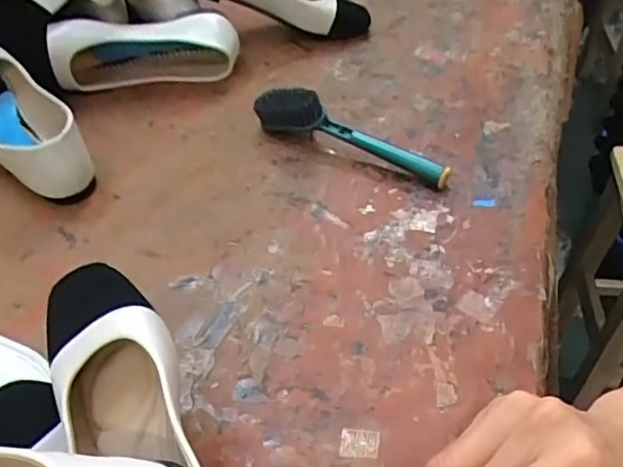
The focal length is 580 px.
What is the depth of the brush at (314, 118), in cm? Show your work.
Edge pixels: (254, 102), (450, 168)
Physical size parallel to the image plane ≈ 20.0 cm
Size in pixels = √((450 − 254)² + (168 − 102)²) = 207 px
Distance from the camera = focal length × physical size ÷ size in pixels = 580 × 20.0 ÷ 207 = 56.0 cm
